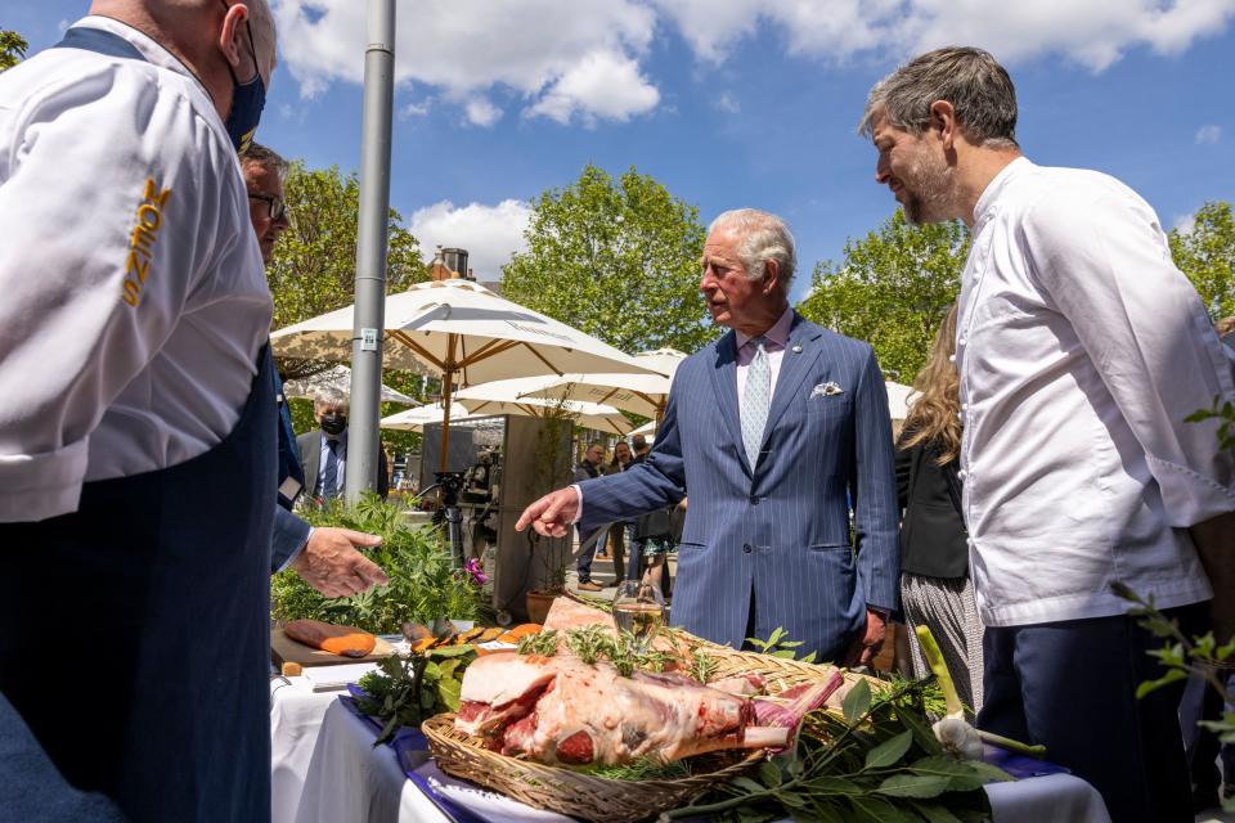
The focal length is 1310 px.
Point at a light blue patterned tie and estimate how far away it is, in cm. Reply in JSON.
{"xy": [755, 400], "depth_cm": 370.6}
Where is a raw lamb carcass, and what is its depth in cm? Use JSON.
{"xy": [600, 711], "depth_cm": 196.2}
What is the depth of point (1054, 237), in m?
2.376
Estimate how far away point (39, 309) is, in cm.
152.1
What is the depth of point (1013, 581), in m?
2.392
